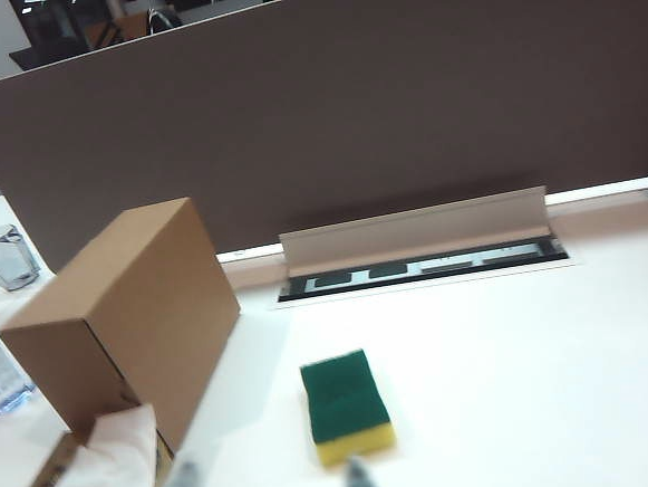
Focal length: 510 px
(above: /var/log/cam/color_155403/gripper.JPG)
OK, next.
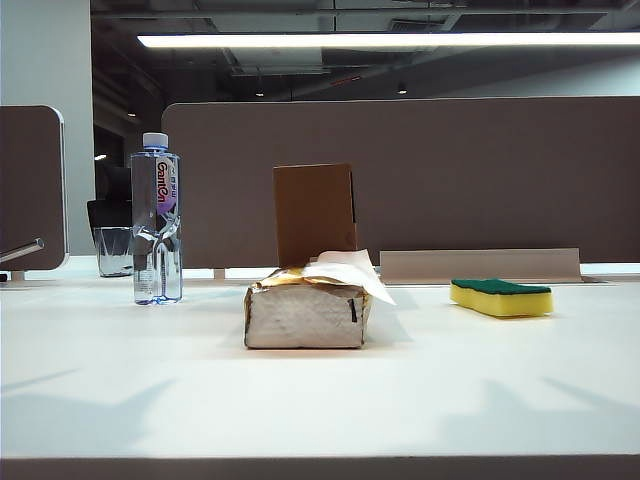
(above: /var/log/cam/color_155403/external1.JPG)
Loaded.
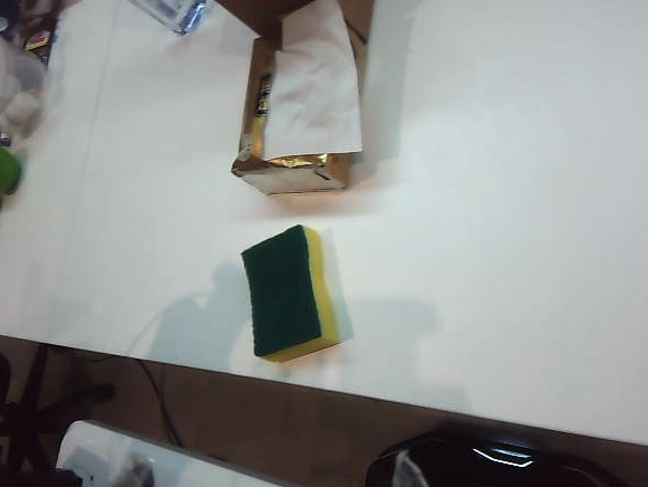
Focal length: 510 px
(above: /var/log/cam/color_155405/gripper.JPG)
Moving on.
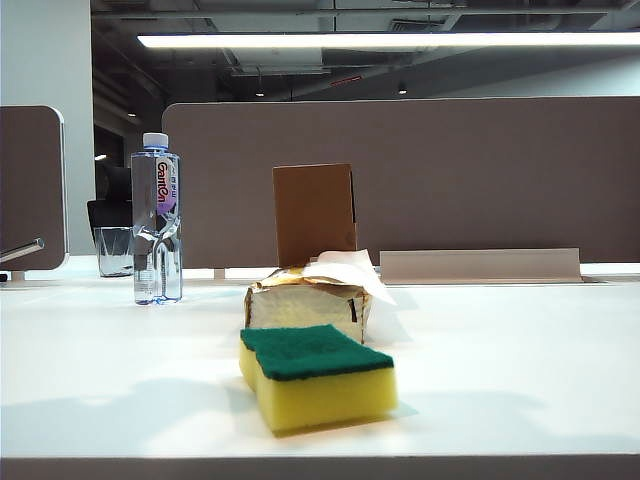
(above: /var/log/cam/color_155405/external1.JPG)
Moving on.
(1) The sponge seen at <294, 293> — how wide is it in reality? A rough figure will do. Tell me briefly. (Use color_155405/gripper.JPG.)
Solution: Measured across, the sponge seen at <294, 293> comes to 0.07 m.
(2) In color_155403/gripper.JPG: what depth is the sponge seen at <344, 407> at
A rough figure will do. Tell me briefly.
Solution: Measured from the camera, the sponge seen at <344, 407> is 0.46 m away.
